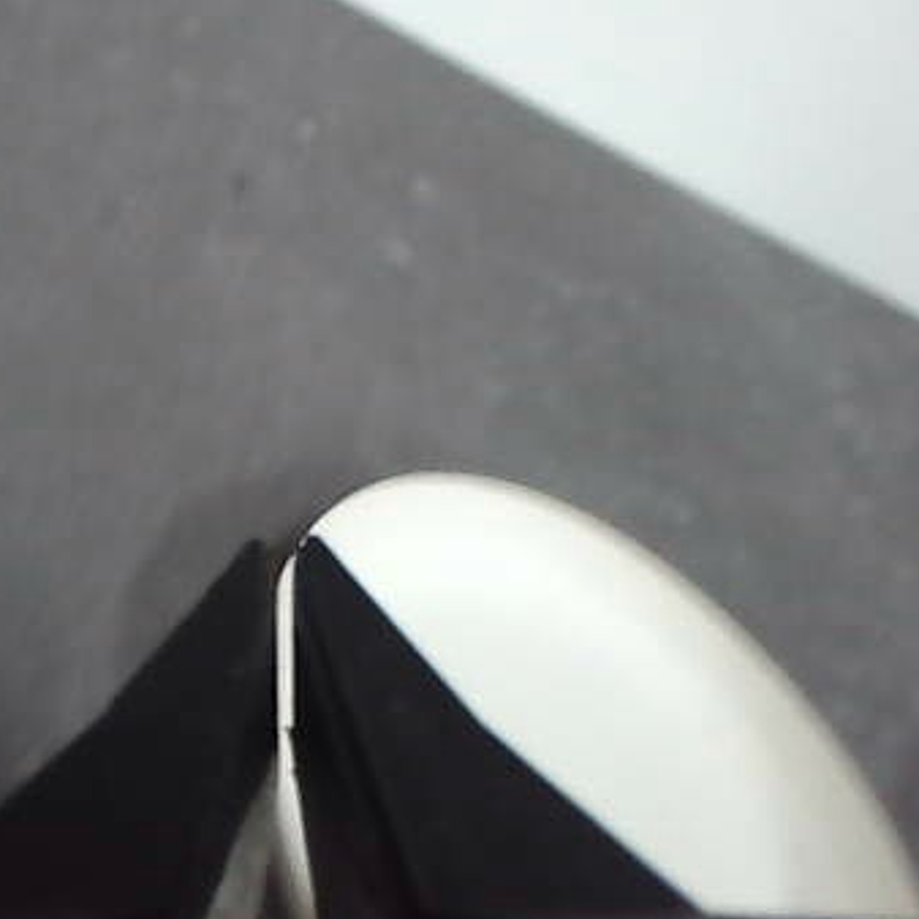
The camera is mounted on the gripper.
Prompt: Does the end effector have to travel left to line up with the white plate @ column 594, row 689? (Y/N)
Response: N

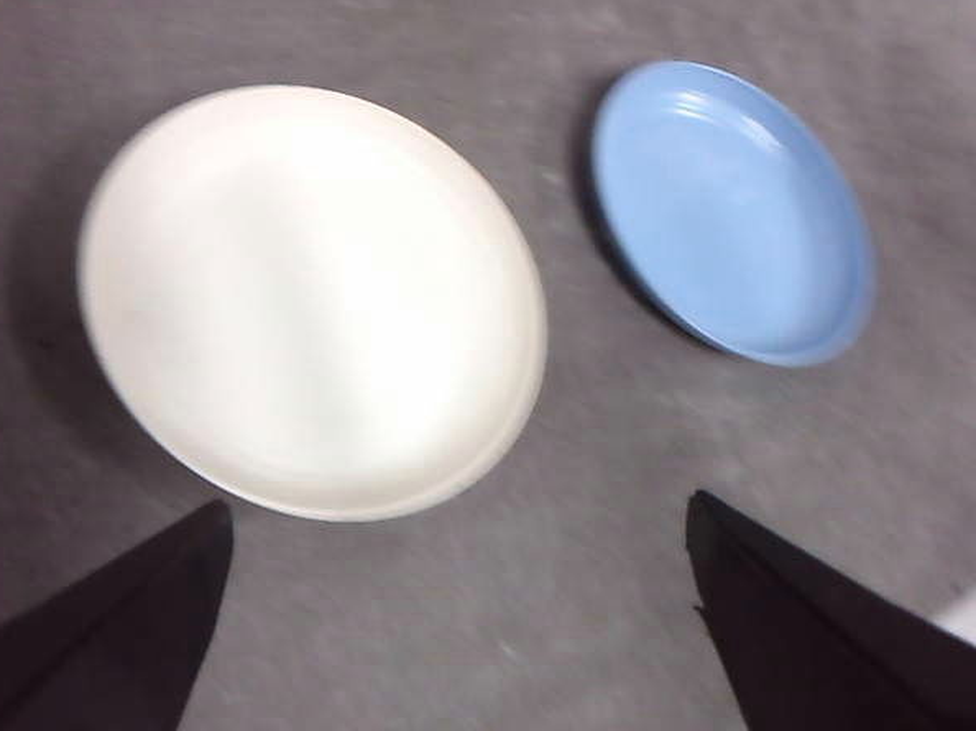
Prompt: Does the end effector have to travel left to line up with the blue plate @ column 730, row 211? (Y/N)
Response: N

